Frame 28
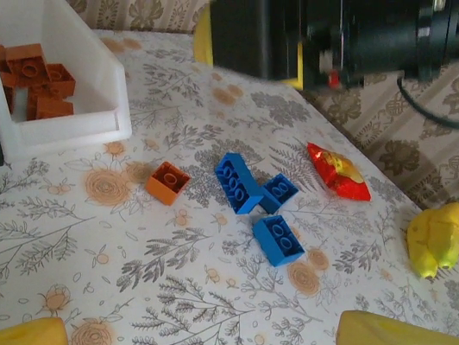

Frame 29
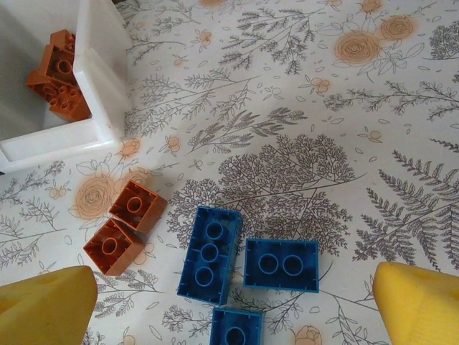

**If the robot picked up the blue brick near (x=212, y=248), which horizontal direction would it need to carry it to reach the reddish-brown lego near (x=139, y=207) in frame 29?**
left

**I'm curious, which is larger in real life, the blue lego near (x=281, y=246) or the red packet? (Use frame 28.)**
the red packet

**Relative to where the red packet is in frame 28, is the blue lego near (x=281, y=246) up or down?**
down

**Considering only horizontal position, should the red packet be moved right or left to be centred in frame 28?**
left

